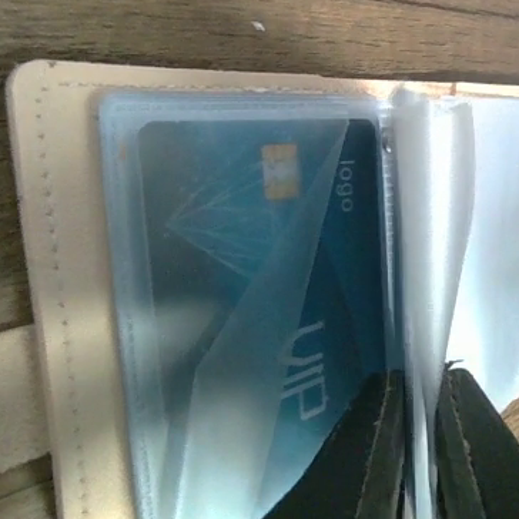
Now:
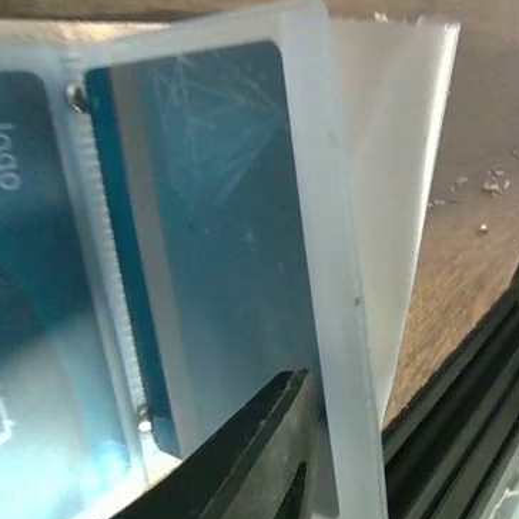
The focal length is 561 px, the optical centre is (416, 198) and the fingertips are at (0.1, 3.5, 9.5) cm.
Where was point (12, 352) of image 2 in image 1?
[334, 344]
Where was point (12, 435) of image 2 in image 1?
[325, 408]
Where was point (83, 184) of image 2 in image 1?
[384, 211]
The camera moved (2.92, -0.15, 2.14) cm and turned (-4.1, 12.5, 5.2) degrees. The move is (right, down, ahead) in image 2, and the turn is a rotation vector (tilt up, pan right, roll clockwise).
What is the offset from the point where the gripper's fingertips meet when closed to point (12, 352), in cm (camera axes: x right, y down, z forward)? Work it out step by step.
In image 1: (334, 344)
Lens distortion: small
Without the rotation = (334, 344) rotated by (4.1, -12.5, -5.2) degrees = (218, 321)
Shift in x = 218 - 12 = 206 px
Pixels from centre = 218 - 416 = -198 px
Depth = (focal length * move right - pixels from centre * move ahead) / shift = (561 * 2.92 - (-198) * 2.14) / 206 = (1638.12 - (-423.72)) / 206 = 2061.84 / 206 = 10.0 cm
Right of the camera = (x - centre x) * depth / focal length = (12 - 416) * 10.0 / 561 = -7.2 cm
Down from the camera = (y - centre y) * depth / focal length = (352 - 198) * 10.0 / 561 = 2.7 cm
Offset = (right, down, depth) - fingertips = (-7.2, 2.7, 10.0) - (0.1, 3.5, 9.5) = (-7.3, -0.8, 0.5) cm
Would closing now pinch that exact spot? no
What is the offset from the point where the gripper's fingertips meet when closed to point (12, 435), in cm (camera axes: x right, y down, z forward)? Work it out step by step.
In image 1: (325, 408)
Lens distortion: small
Without the rotation = (325, 408) rotated by (4.1, -12.5, -5.2) degrees = (216, 387)
Shift in x = 216 - 12 = 204 px
Pixels from centre = 216 - 416 = -200 px
Depth = (focal length * move right - pixels from centre * move ahead) / shift = (561 * 2.92 - (-200) * 2.14) / 204 = (1638.12 - (-428)) / 204 = 2066.12 / 204 = 10.1 cm
Right of the camera = (x - centre x) * depth / focal length = (12 - 416) * 10.1 / 561 = -7.3 cm
Down from the camera = (y - centre y) * depth / focal length = (435 - 198) * 10.1 / 561 = 4.3 cm
Offset = (right, down, depth) - fingertips = (-7.3, 4.3, 10.1) - (0.1, 3.5, 9.5) = (-7.4, 0.8, 0.6) cm
Would closing now pinch that exact spot? no
